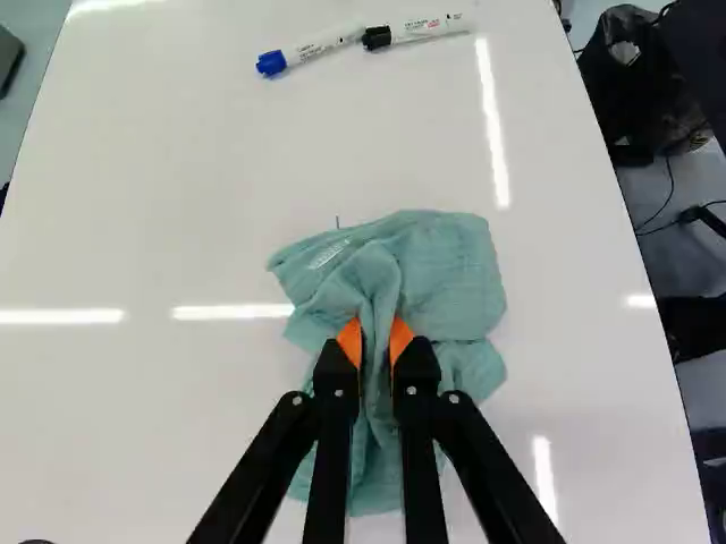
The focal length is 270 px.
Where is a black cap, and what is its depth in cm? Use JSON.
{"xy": [378, 36], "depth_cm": 27.7}
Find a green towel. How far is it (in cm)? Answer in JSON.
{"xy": [438, 278], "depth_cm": 20.0}
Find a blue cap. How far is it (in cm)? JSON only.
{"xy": [273, 62], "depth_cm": 27.2}
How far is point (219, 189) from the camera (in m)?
0.254
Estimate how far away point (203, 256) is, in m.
0.240
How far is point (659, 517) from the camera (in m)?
0.188
